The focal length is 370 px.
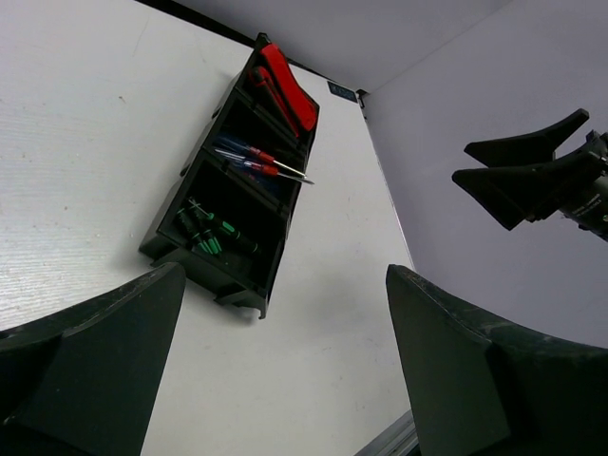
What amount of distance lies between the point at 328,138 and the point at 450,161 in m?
0.295

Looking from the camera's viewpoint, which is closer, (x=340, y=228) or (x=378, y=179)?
(x=340, y=228)

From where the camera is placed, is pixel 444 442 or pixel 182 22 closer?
pixel 444 442

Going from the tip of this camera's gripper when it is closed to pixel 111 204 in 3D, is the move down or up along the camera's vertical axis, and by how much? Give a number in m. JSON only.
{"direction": "up", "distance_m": 0.046}

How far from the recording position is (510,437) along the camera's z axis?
67 mm

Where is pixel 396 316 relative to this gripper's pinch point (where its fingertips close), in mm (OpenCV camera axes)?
(42, 15, -12)

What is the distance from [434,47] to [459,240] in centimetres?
43.8

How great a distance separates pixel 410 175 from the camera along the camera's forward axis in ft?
2.965

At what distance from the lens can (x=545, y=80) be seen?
0.704m

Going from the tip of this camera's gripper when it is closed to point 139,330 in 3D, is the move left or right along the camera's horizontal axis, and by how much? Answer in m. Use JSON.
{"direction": "left", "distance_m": 0.041}

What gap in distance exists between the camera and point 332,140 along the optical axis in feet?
2.533

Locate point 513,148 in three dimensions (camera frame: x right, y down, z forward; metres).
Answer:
(0.252, -0.096, 0.430)

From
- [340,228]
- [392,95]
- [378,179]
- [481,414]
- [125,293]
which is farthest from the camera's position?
[392,95]

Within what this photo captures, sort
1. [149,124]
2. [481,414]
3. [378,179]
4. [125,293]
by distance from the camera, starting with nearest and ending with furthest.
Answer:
[481,414] < [125,293] < [149,124] < [378,179]

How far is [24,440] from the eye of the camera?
0.069m

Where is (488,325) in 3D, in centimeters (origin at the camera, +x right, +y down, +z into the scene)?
(4.4, 2.1, 8.5)

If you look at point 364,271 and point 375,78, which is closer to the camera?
point 364,271

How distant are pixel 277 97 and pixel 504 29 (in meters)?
0.527

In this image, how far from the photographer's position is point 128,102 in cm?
46.4

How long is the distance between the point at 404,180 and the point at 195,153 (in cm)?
61.7

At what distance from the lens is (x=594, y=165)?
0.316 meters

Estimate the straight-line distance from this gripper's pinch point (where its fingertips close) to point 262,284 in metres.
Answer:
0.332

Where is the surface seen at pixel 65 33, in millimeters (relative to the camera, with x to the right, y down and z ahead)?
(-273, -233, 433)

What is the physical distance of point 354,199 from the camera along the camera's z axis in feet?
2.482

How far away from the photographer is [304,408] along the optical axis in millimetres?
504

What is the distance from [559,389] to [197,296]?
16.88 inches

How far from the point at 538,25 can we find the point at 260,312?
0.748m
